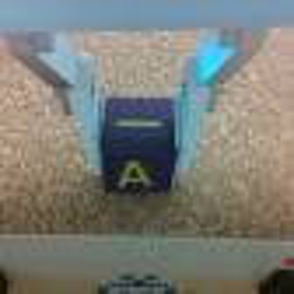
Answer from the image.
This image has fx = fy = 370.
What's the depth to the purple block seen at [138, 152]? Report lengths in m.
roughly 0.180 m
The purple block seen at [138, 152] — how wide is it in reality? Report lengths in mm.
roughly 34 mm
